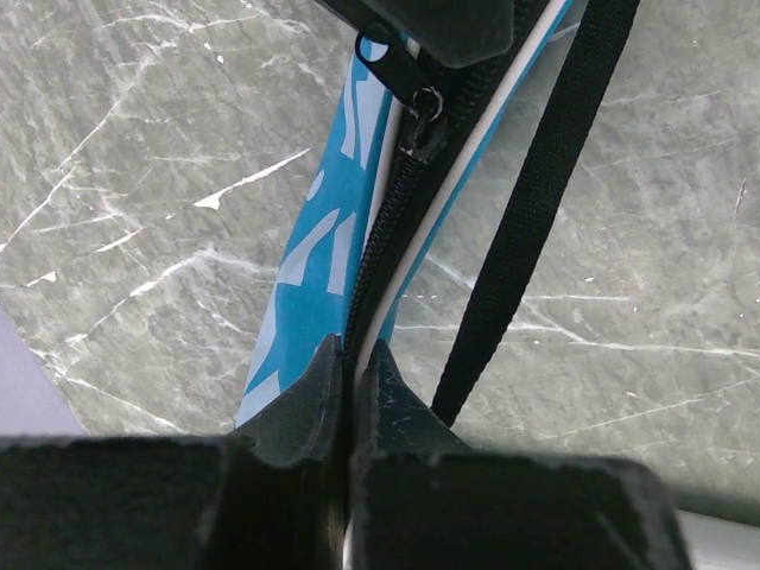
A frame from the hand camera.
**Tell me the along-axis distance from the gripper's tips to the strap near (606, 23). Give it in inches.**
5.9 in along the approach axis.

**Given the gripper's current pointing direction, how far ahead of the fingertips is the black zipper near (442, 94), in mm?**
About 15 mm, forward only.

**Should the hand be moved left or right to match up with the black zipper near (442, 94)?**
Right for the black zipper near (442, 94).

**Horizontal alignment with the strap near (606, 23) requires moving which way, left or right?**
I'd say right.

